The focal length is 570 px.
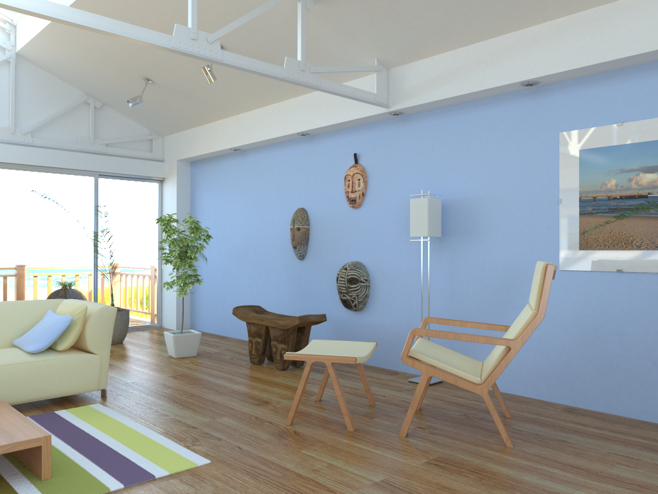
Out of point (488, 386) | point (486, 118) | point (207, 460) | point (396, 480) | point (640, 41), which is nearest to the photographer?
point (396, 480)

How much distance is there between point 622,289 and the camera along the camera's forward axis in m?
3.60

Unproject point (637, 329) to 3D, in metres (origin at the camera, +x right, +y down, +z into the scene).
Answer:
(1.91, 0.51, 3.53)

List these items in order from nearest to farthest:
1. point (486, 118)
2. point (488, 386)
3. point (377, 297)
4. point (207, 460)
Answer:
point (207, 460) → point (488, 386) → point (486, 118) → point (377, 297)

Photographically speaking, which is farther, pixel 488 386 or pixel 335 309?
pixel 335 309

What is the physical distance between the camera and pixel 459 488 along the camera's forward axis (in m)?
2.50

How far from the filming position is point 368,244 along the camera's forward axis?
519cm

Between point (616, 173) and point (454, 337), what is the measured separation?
1576 mm

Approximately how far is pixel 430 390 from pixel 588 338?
1178 millimetres

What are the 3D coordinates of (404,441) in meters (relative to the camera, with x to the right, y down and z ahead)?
(0.41, 1.06, 3.11)

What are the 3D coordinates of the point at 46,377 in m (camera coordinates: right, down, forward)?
(-1.83, 0.85, 3.69)

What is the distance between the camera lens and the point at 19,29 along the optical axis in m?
6.30

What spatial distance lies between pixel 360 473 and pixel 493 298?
204cm

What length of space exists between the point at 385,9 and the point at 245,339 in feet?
13.1

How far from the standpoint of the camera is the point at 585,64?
11.7ft

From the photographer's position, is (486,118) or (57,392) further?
(486,118)

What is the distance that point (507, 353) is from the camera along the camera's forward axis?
308 cm

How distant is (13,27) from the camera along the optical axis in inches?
251

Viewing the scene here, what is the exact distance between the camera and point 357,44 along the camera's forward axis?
4.54 meters

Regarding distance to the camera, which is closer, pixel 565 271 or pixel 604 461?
pixel 604 461

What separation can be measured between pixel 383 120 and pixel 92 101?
3932mm

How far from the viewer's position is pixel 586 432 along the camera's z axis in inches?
129

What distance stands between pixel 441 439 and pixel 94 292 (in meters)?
5.24
